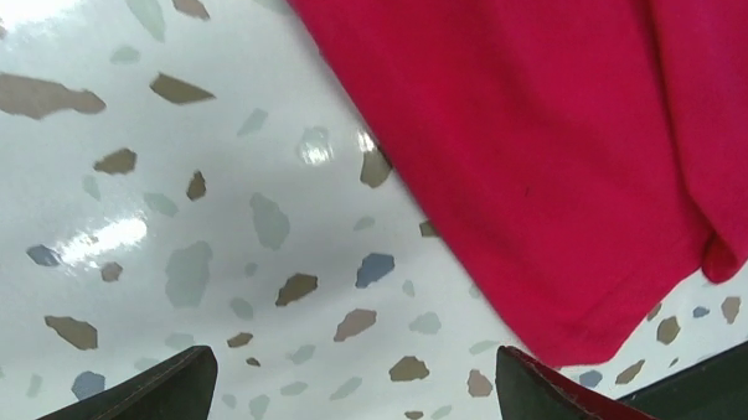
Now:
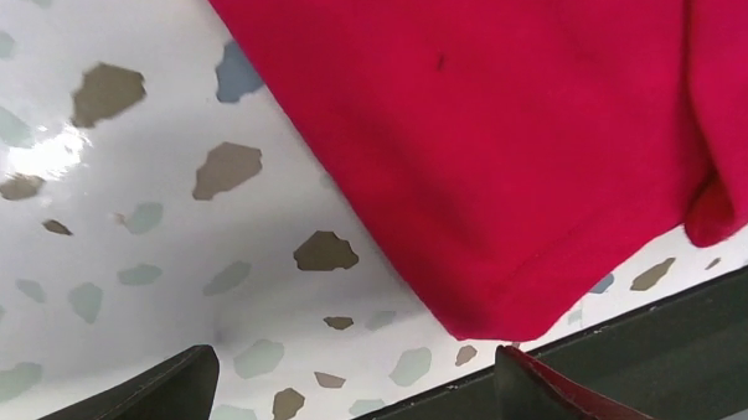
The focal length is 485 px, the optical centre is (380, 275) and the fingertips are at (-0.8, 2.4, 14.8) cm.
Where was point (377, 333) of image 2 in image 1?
out of view
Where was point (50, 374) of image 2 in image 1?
out of view
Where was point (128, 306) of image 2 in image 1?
[283, 409]
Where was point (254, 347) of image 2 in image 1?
out of view
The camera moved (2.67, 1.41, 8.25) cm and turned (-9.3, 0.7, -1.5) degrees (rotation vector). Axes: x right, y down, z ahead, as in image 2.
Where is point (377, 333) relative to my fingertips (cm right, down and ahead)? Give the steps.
In image 1: out of view, so can't triangulate
Depth by eye ≈ 17.3 cm
Right of the camera = (x - centre x) * depth / focal length = (377 - 380) * 17.3 / 485 = -0.1 cm
Down from the camera = (y - centre y) * depth / focal length = (333 - 275) * 17.3 / 485 = 2.1 cm
From the fingertips = (right, down, depth) - fingertips = (-0.1, 2.1, 17.3) - (-0.8, 2.4, 14.8) = (0.7, -0.3, 2.5) cm
Would closing now pinch that exact spot? no
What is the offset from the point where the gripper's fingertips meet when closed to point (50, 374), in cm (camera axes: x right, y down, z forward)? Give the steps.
In image 1: out of view, so can't triangulate
Depth by eye ≈ 14.8 cm
Right of the camera ≈ -10.2 cm
Down from the camera ≈ 3.1 cm
From the fingertips = (right, down, depth) - fingertips = (-10.2, 3.1, 14.8) - (-0.8, 2.4, 14.8) = (-9.4, 0.7, 0.0) cm
Would closing now pinch that exact spot? no
